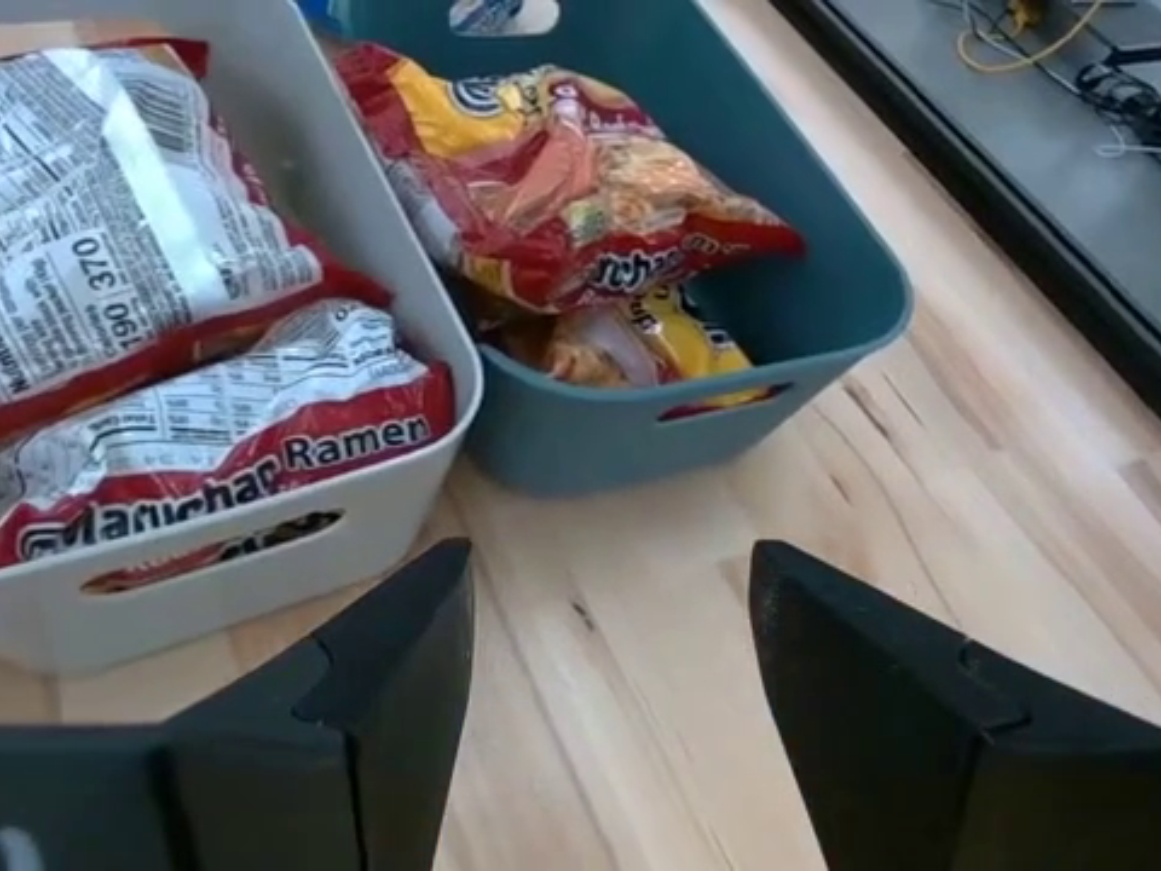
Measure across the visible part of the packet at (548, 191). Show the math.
Physical size ≈ 11.6 cm
Edge pixels: (361, 43), (662, 282)
Size in pixels = sqrt((662 - 361)^2 + (282 - 43)^2) = 384 px
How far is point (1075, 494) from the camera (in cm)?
33.3
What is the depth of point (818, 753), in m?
0.085
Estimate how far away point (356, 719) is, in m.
0.062
